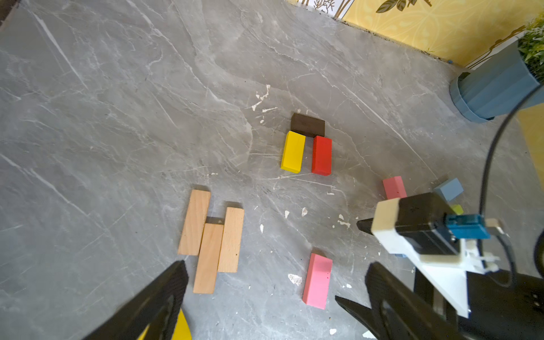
Question: how much left or right till im lined up with the light blue block near (448, 188)
a. left: 13.7 inches b. right: 13.7 inches
Answer: b.

Question: What about the dark brown block near (307, 125), within 5 inches of the jaw tips?
a. Yes b. No
Answer: b.

Question: Are you pointing at the yellow block near (292, 151) closely enough that the miss is under 0.99 inches?
a. No b. Yes
Answer: a.

Question: Along the hand's own axes, what displacement gets it to the pink block near (318, 281)?
a. left: 2.5 inches, down: 6.5 inches and forward: 4.1 inches b. right: 2.5 inches, down: 6.5 inches and forward: 4.1 inches c. right: 2.5 inches, up: 6.5 inches and forward: 4.1 inches d. left: 2.5 inches, up: 6.5 inches and forward: 4.1 inches
Answer: b.

Question: Tell the distance of the fingers tips to the red block near (321, 155).
a. 5.5 inches b. 9.7 inches
Answer: b.

Question: How far must the jaws travel forward to reach the level of the light blue block near (448, 188)?
a. 85.2 inches b. 20.5 inches c. 10.0 inches d. 41.8 inches
Answer: c.

